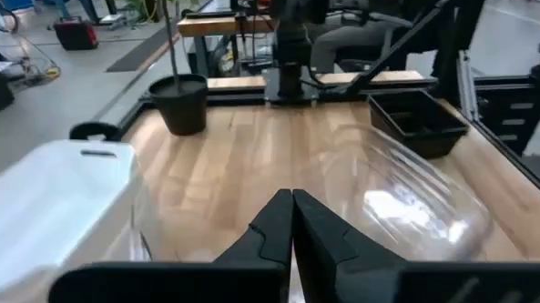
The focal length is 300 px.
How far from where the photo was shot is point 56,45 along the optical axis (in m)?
4.433

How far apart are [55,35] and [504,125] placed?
577.8cm

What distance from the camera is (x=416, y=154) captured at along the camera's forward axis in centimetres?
50.7

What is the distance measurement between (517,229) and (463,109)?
326mm

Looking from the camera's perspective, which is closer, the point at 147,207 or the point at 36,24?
the point at 147,207

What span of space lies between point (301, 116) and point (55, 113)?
9.610 ft

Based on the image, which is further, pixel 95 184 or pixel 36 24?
pixel 36 24

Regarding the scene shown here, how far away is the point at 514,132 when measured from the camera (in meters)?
0.736

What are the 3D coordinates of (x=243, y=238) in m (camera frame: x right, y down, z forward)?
(-0.006, 0.020, 0.068)

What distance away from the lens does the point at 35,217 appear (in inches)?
14.81

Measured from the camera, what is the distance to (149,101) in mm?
742

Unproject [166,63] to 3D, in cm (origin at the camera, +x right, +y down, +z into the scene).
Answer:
(-128.7, -109.6, 364.4)

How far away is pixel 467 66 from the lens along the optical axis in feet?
2.097

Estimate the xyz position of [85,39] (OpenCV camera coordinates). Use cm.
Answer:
(-264.2, -160.2, 417.0)

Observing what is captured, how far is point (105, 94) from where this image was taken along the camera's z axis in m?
3.012

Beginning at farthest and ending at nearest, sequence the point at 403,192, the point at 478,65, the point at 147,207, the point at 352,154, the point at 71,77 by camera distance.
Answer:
the point at 71,77 → the point at 478,65 → the point at 352,154 → the point at 403,192 → the point at 147,207

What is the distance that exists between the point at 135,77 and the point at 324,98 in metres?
3.185

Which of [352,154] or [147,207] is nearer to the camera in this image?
[147,207]

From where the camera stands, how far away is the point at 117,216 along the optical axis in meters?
0.333

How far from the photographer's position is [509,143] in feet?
2.470

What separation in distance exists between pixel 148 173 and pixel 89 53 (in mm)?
4620

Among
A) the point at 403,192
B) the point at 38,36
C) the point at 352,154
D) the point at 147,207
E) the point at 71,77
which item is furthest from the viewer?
the point at 38,36

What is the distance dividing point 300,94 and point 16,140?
267.0cm
